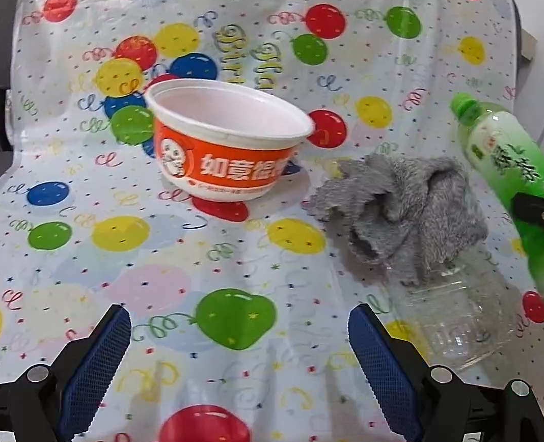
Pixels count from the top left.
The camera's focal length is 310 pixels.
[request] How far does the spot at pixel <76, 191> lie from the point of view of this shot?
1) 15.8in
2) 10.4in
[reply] 2
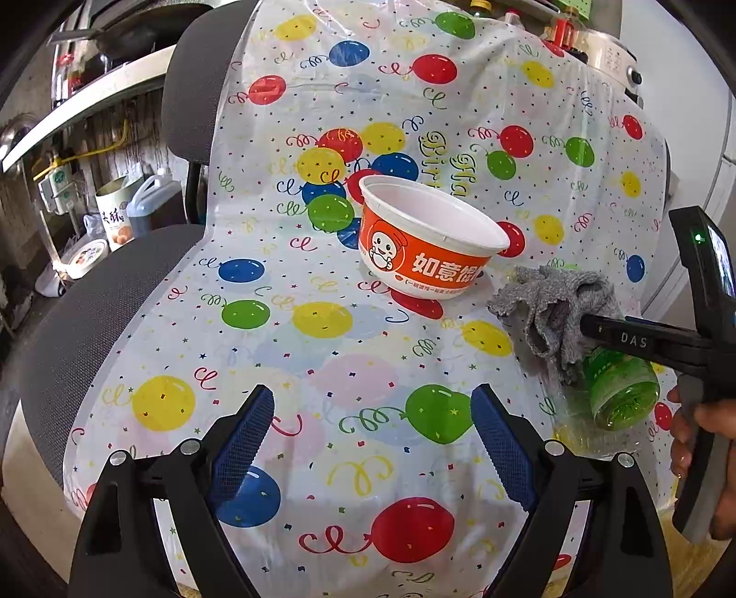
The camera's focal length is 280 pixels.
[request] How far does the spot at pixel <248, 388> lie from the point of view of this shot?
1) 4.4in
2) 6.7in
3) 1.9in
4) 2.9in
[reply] 2
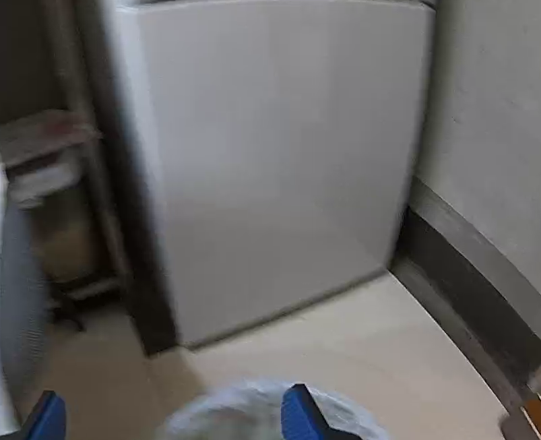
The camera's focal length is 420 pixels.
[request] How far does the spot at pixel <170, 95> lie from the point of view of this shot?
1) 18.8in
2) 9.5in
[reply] 1
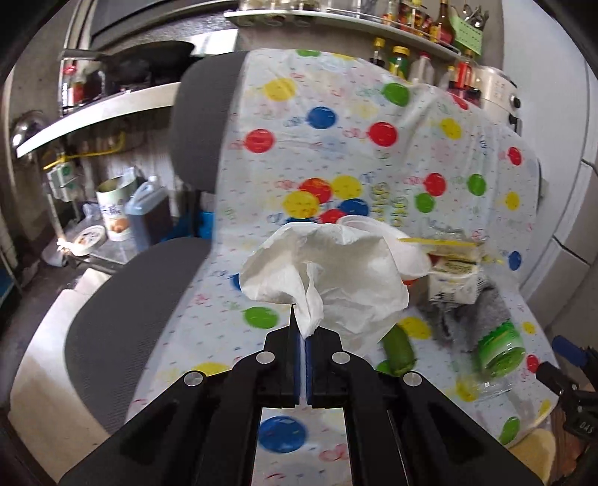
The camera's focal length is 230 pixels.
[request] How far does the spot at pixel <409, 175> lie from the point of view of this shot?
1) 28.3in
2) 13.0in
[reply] 2
